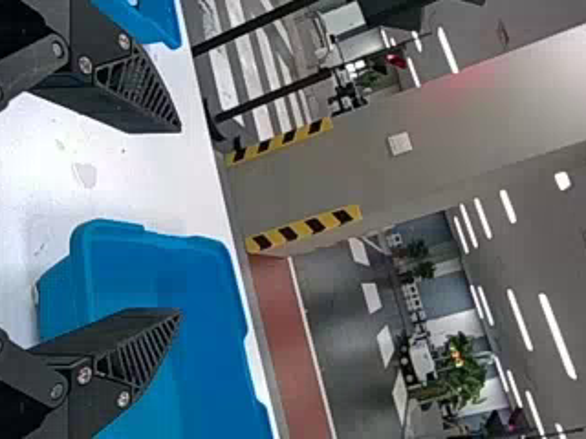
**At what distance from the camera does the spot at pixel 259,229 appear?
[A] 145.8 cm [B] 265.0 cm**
B

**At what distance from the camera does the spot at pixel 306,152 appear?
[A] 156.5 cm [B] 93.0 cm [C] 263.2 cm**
C

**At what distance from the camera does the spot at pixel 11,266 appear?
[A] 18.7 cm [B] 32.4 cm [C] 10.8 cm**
B

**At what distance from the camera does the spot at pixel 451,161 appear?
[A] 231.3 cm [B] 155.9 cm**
A

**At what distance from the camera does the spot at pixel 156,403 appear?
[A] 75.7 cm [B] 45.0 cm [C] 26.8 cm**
B

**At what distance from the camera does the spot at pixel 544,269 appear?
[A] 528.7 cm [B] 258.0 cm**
A

